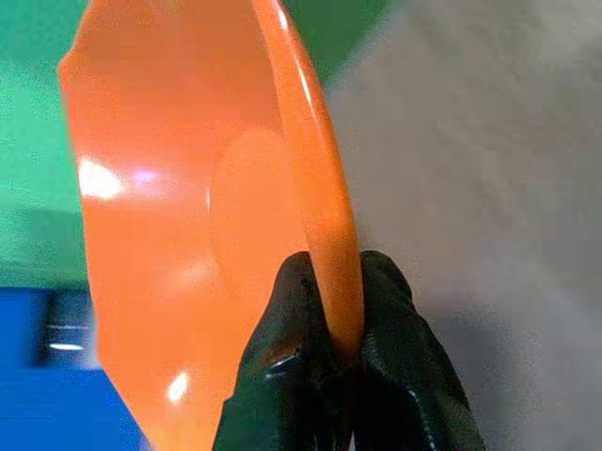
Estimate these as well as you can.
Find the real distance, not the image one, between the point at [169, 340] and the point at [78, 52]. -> 14.9cm.
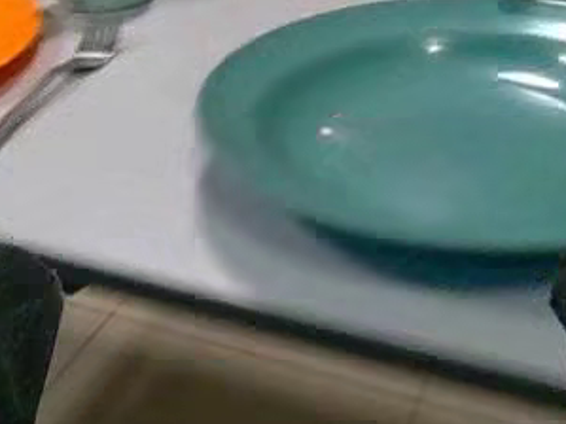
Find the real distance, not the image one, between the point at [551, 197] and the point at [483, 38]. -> 11.9cm.
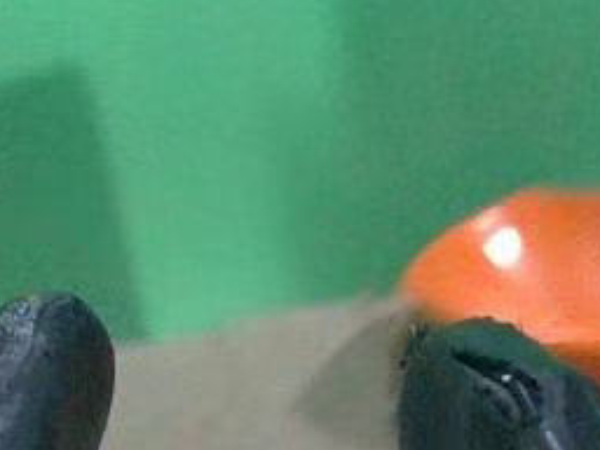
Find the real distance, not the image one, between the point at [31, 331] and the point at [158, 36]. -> 46.9cm.
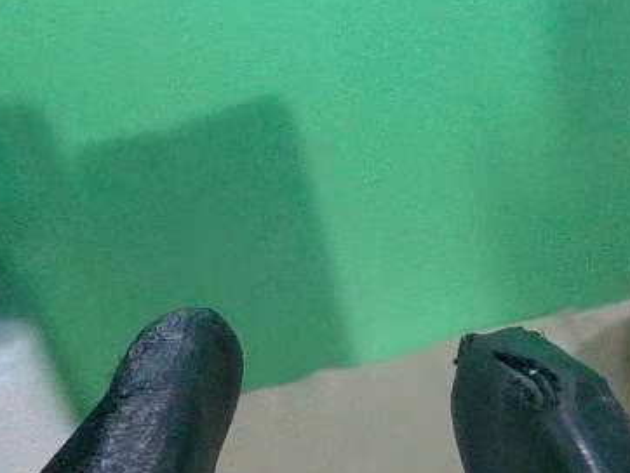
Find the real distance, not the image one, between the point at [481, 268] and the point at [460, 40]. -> 13.5cm.
